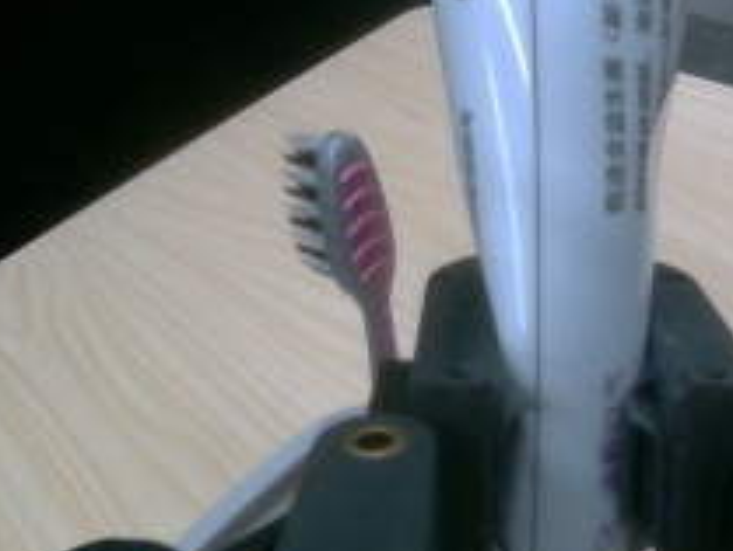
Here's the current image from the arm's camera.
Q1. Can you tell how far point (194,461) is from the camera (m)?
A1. Looks like 0.332 metres.

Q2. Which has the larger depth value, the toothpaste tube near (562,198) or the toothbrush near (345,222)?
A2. It's the toothbrush.

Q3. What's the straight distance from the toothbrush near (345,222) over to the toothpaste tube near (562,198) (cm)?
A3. Just about 6.2 centimetres.

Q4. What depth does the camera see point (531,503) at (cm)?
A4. I'd estimate 8.3 centimetres.

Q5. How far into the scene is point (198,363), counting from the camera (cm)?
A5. It's about 37.4 centimetres away.

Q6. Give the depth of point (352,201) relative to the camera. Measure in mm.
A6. Maybe 132 millimetres.

